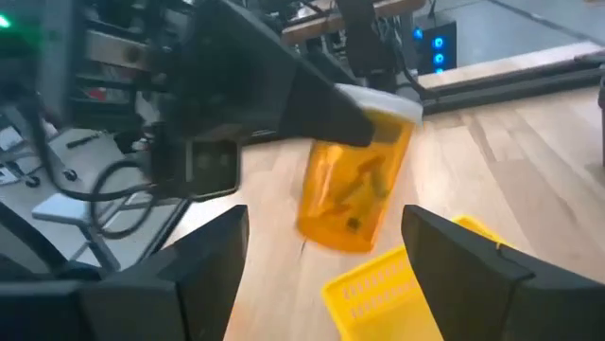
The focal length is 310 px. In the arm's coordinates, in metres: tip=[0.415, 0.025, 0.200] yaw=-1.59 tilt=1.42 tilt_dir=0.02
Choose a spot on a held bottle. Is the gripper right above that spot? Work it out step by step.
Held bottle: pixel (354, 185)
Spot straight below the gripper: below the image
Gap right in the image ≈ 0.012 m
Gap up in the image ≈ 0.024 m
Image right, in the arm's axes = (cos(yaw), sin(yaw)) = (cos(-1.59), sin(-1.59)) = (-0.019, -1.000)
Image up, in the arm's axes = (-sin(yaw), cos(yaw)) = (1.000, -0.019)
Move = gap right × image right + gap up × image up = 0.012 × (-0.019, -1.000) + 0.024 × (1.000, -0.019) = (0.024, -0.012) m
Target = tip + move = (0.415, 0.025) + (0.024, -0.012) = (0.439, 0.013) m
Distance to move = √(0.024² + (-0.012)²) = 0.027 m
Lined up (within 0.02 m)? 0.027 ≥ 0.02, so no
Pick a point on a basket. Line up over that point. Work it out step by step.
Basket: pixel (397, 283)
Spot straight below the gripper: below the image
Gap right in the image ≈ 0.033 m
Gap up in the image ≈ 0.109 m
Image right, in the arm's axes = (cos(yaw), sin(yaw)) = (cos(-1.59), sin(-1.59)) = (-0.019, -1.000)
Image up, in the arm's axes = (-sin(yaw), cos(yaw)) = (1.000, -0.019)
Move = gap right × image right + gap up × image up = 0.033 × (-0.019, -1.000) + 0.109 × (1.000, -0.019) = (0.108, -0.035) m
Target = tip + move = (0.415, 0.025) + (0.108, -0.035) = (0.523, -0.010) m
Distance to move = √(0.108² + (-0.035)²) = 0.114 m
Lined up before moving (within 0.02 m)? 0.114 ≥ 0.02, so no
